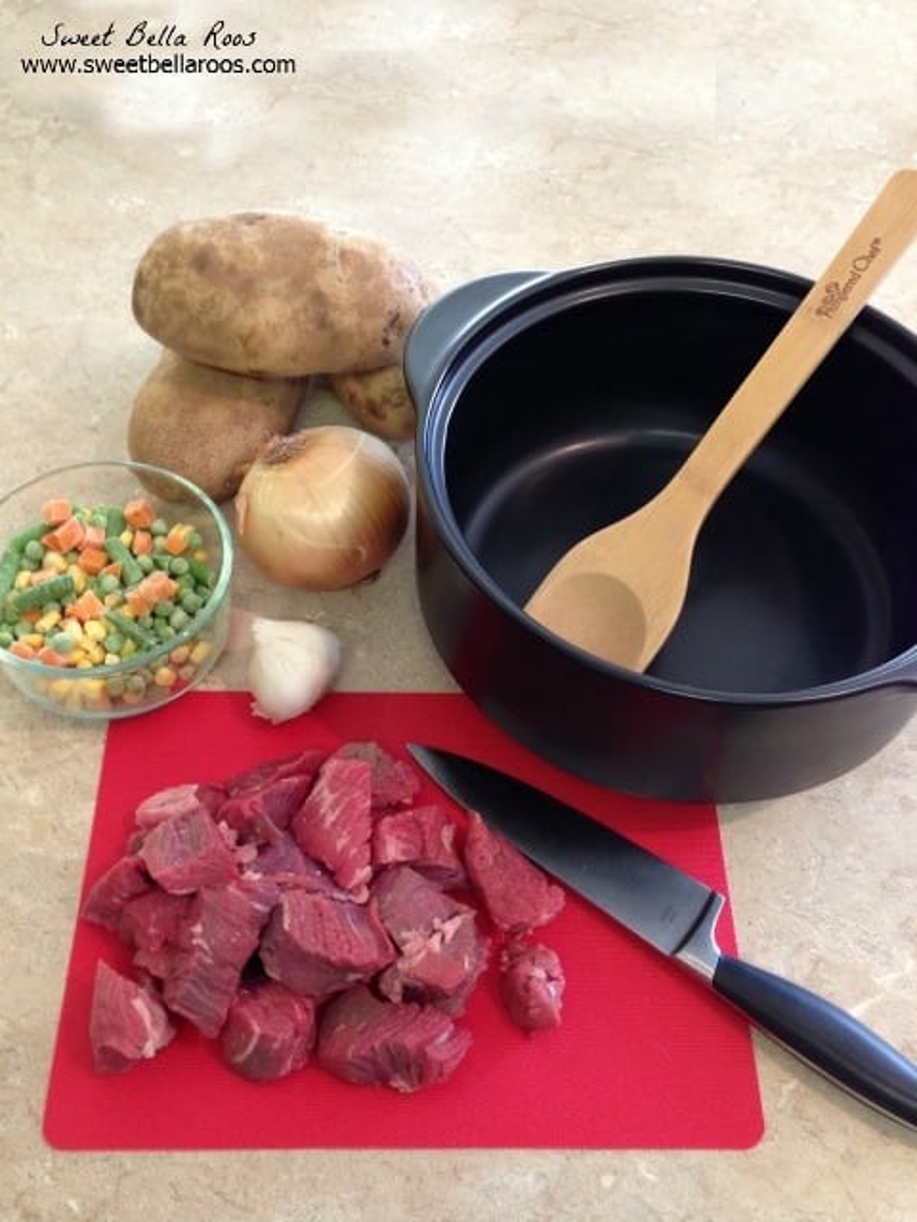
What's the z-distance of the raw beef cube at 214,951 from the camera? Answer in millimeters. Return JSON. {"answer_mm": 737}
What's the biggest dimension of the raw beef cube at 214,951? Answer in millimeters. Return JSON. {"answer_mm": 62}
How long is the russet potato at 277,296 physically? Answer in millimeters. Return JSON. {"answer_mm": 142}
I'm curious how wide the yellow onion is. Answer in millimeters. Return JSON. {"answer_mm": 84}
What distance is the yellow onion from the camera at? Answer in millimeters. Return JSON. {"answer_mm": 827}
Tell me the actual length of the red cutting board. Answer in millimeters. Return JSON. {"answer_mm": 290}
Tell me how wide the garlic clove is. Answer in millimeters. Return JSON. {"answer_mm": 40}
